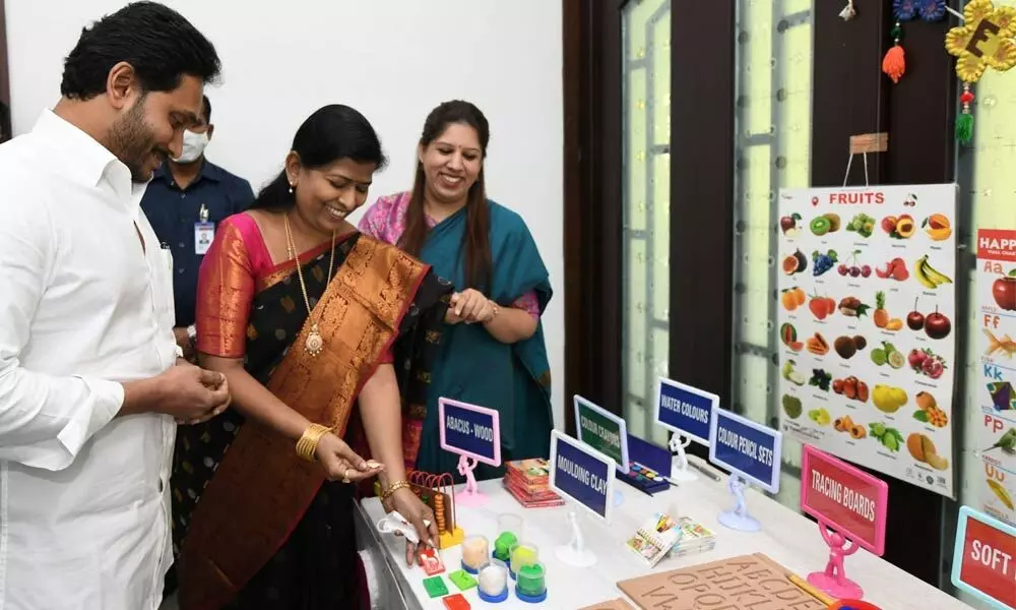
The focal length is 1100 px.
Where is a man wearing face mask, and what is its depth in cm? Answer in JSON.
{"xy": [192, 216], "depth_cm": 320.0}
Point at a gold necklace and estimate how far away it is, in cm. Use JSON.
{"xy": [292, 250], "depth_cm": 230.0}
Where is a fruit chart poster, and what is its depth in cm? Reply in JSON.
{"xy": [871, 327], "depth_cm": 243.6}
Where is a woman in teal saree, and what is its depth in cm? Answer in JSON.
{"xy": [482, 287], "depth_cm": 267.7}
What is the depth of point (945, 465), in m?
2.29
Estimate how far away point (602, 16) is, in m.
3.59
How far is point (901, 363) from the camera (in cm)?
237.0
